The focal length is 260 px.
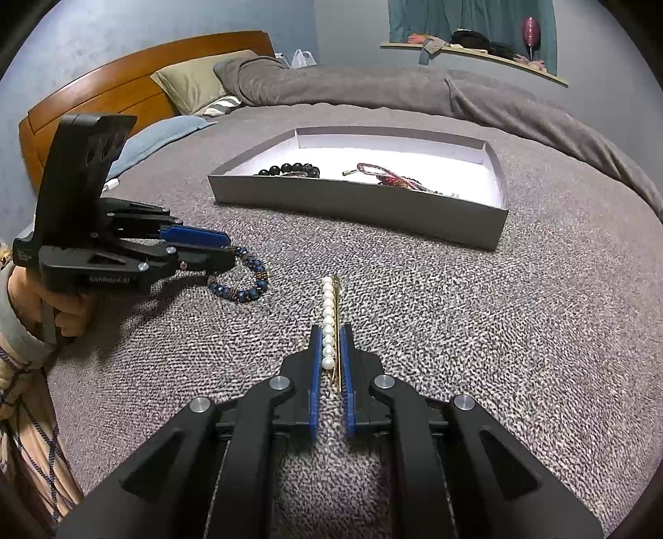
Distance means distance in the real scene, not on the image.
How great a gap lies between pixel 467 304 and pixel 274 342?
0.354 ft

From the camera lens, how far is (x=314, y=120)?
1.835ft

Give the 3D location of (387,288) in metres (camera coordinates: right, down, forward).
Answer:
(0.034, 0.009, 0.145)

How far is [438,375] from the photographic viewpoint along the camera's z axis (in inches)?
4.05

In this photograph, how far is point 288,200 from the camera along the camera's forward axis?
0.22 metres

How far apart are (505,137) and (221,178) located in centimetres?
56.6

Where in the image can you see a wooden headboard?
(104,98)

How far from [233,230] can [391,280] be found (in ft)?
0.47

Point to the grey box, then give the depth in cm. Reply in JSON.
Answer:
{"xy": [364, 207], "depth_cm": 19.0}

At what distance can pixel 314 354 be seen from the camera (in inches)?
3.88

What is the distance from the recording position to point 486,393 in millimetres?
90

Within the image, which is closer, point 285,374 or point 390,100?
point 285,374

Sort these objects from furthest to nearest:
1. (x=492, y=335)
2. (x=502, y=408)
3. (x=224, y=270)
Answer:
1. (x=224, y=270)
2. (x=492, y=335)
3. (x=502, y=408)

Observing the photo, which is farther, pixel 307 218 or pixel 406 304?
pixel 307 218

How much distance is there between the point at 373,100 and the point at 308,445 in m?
0.81

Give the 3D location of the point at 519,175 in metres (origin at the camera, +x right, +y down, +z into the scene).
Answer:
(0.264, -0.134, 0.261)

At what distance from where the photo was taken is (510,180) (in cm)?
25.0

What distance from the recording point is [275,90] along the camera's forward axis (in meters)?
0.84

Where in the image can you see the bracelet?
(243, 281)

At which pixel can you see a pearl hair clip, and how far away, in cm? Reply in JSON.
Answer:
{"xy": [329, 324], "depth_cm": 12.6}

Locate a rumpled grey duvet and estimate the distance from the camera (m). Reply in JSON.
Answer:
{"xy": [414, 87], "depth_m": 0.557}

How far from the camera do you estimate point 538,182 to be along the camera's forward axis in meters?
0.24
